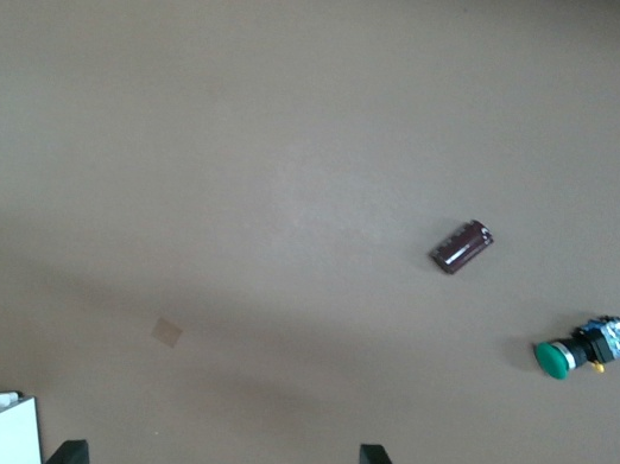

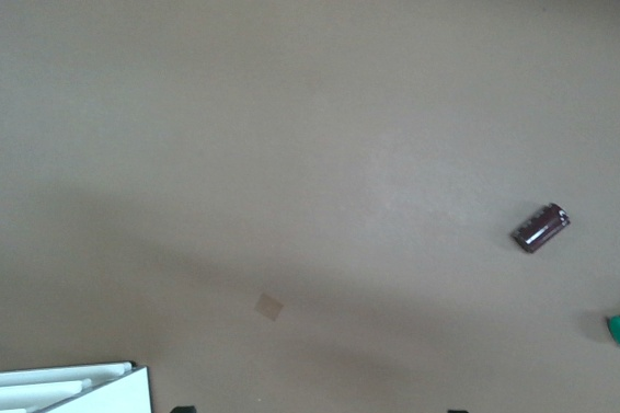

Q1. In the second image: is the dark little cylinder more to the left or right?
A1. right

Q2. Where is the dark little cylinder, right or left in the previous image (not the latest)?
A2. right

